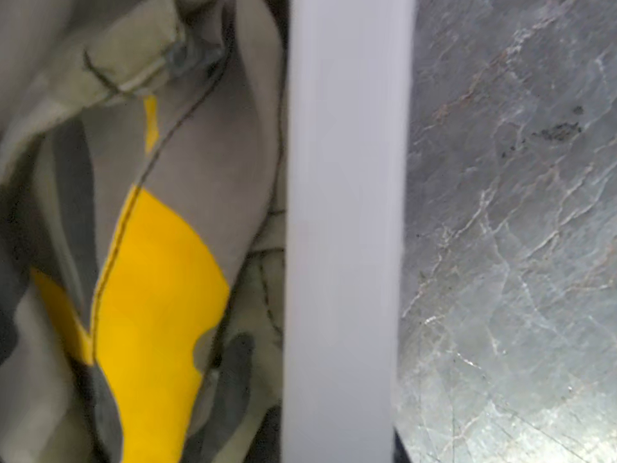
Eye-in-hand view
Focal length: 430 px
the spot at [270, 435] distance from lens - 8.5 centimeters
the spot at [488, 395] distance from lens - 16.1 centimeters
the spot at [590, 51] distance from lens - 12.9 centimeters
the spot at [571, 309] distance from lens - 14.5 centimeters
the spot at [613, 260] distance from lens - 13.7 centimeters
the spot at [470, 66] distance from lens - 14.5 centimeters
